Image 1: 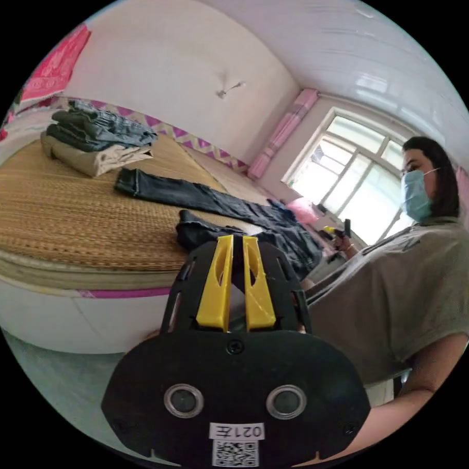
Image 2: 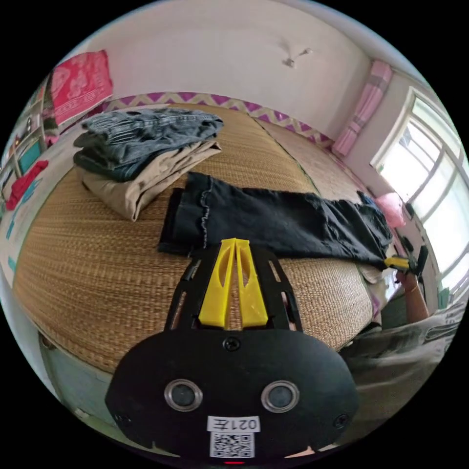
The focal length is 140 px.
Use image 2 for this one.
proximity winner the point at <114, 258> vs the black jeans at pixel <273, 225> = the point at <114, 258>
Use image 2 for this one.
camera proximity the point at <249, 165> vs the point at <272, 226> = the point at <272, 226>
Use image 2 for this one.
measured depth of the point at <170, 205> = 1 ft
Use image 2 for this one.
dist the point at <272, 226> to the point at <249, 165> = 1 ft
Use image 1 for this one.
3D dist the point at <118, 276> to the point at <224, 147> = 11 ft
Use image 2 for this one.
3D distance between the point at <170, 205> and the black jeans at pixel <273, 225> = 1 ft
